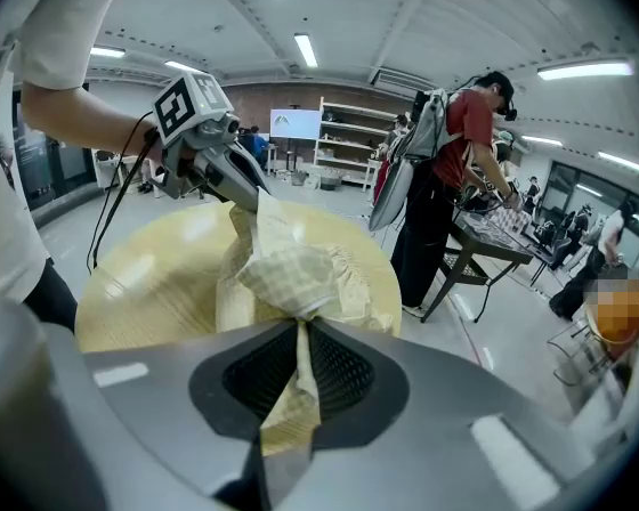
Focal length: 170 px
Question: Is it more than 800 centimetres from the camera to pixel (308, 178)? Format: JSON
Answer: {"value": false}

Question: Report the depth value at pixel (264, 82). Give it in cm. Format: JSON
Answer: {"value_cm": 310.5}

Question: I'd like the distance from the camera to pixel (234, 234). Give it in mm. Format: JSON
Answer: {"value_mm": 358}

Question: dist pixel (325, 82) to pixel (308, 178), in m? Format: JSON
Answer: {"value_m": 2.624}

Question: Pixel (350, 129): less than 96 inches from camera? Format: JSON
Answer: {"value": false}

